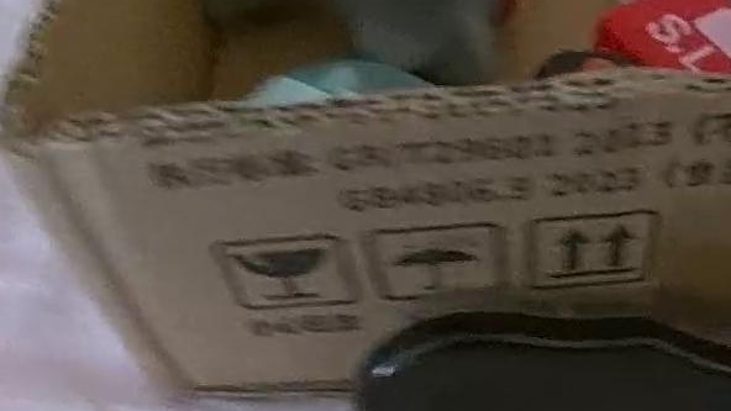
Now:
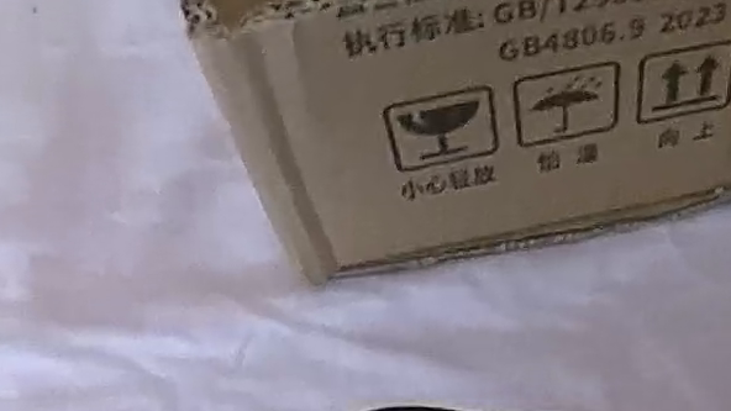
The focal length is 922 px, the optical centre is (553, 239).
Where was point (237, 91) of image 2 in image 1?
[47, 209]
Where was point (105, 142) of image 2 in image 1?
[5, 193]
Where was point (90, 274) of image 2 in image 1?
out of view
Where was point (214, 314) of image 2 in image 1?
out of view
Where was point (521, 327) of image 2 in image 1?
out of view
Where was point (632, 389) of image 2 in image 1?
out of view
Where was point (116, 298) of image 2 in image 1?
out of view
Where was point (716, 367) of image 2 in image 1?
out of view
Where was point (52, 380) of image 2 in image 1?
out of view
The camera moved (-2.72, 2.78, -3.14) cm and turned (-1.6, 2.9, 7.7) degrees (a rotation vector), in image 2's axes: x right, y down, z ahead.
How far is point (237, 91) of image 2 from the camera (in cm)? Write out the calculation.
In image 1: (47, 209)
Lens distortion: too large to triangulate
Depth ≈ 14.8 cm
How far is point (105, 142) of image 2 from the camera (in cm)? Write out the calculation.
In image 1: (5, 193)
Lens distortion: too large to triangulate
Depth ≈ 22.2 cm
